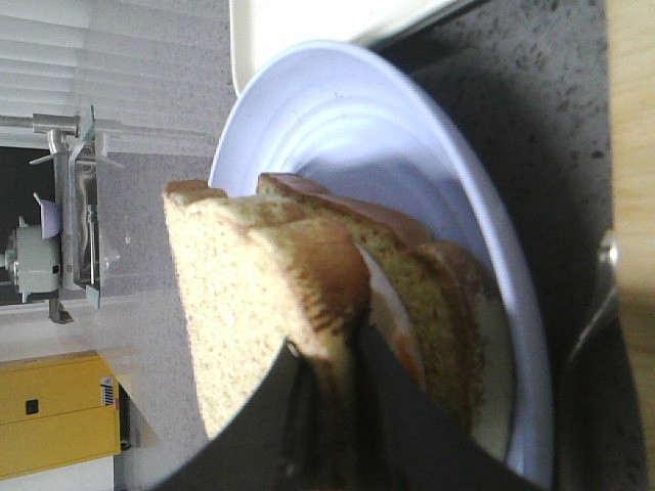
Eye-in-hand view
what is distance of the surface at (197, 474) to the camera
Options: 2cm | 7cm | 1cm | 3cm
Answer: 7cm
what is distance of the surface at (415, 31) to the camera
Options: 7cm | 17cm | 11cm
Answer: 17cm
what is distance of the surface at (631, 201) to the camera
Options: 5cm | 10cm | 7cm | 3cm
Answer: 10cm
